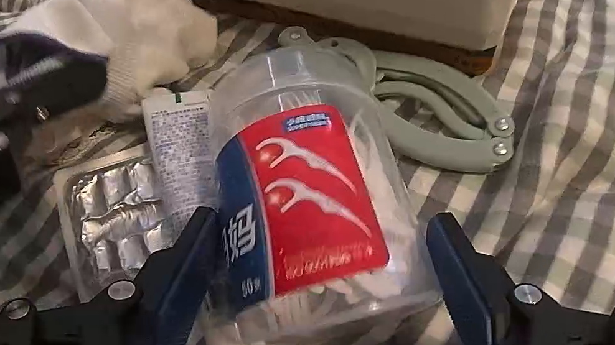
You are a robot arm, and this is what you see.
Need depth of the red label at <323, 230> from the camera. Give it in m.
0.091 m.

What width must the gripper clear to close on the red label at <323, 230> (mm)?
27 mm.

